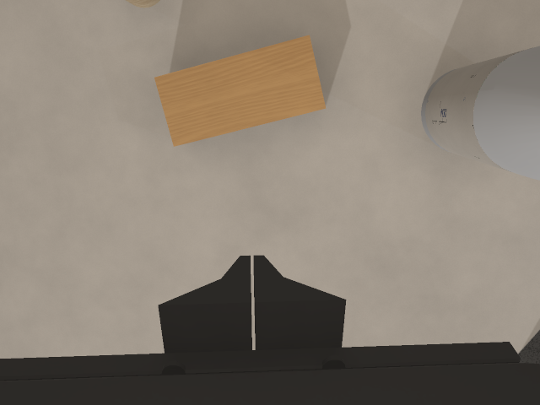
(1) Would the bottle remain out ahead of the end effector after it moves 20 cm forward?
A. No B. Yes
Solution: A.
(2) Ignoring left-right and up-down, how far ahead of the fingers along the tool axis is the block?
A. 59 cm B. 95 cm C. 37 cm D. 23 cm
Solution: D.
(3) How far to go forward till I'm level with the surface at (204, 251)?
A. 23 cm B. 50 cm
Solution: A.
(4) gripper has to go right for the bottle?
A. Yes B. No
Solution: A.
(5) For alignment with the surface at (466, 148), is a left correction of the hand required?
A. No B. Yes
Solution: A.
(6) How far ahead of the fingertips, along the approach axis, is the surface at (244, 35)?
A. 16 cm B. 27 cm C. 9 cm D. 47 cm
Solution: B.
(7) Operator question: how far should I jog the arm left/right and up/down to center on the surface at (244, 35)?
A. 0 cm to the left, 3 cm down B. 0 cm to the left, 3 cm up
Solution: B.
